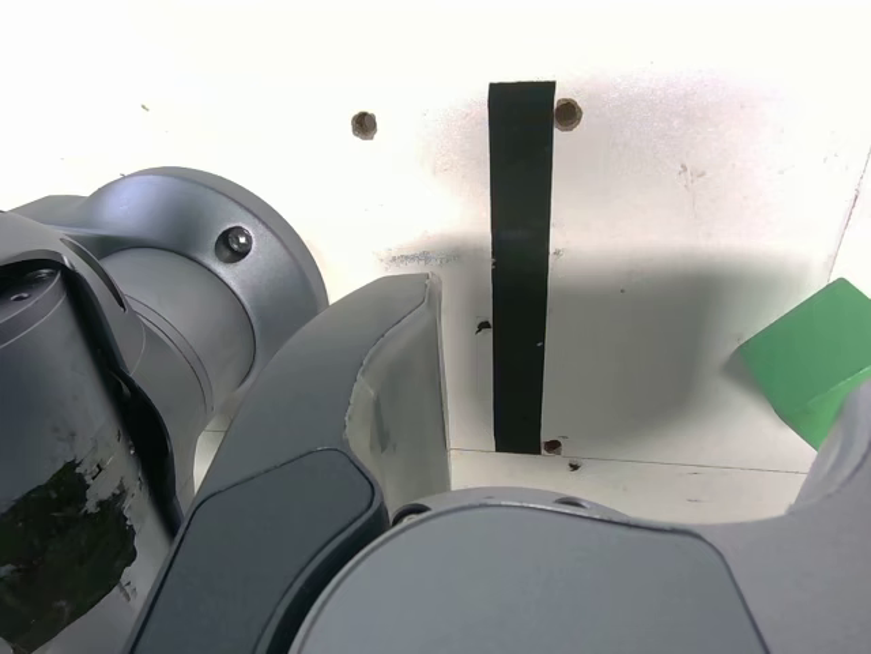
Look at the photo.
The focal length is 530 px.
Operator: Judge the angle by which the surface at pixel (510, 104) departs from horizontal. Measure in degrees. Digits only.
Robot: 0
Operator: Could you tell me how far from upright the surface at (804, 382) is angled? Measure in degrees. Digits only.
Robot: 0
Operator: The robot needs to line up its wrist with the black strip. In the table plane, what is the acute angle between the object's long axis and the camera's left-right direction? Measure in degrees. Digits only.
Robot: 86
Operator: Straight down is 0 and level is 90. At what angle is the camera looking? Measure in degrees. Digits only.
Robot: 32
